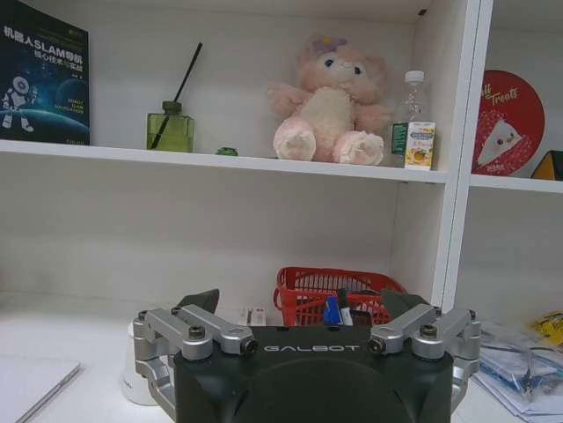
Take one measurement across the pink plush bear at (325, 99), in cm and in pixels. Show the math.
Actual span ≈ 21.9 cm
Edge pixels: (268, 95), (376, 103)
Span in the image = √((376 - 268)² + (103 - 95)²) = 108 px
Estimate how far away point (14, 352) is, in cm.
56.1
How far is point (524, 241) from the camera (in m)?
0.786
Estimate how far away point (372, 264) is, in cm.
79.8
